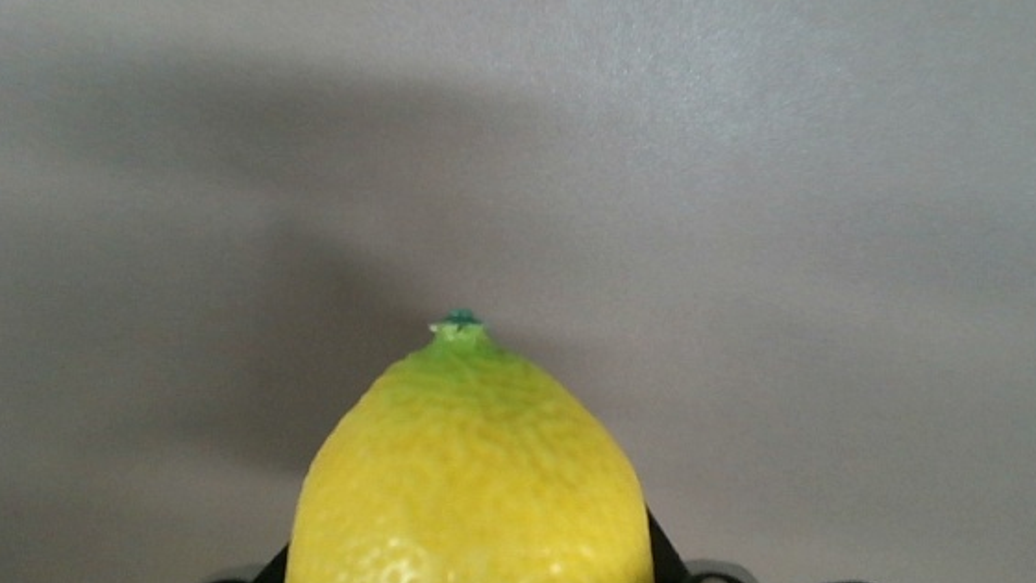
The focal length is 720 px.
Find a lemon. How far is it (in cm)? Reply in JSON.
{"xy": [470, 545], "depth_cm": 10.0}
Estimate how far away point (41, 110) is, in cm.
21.4
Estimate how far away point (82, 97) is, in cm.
21.4
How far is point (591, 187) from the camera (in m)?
0.227
